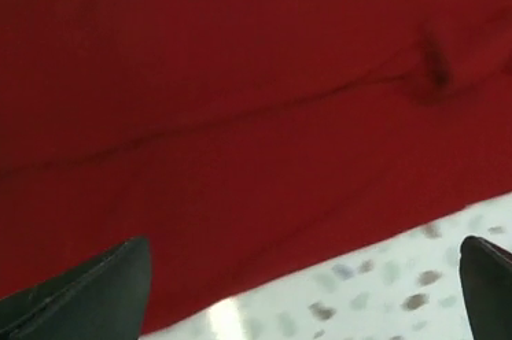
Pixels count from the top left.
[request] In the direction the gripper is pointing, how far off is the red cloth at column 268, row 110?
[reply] roughly 8 in
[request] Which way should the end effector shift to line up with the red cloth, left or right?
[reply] left
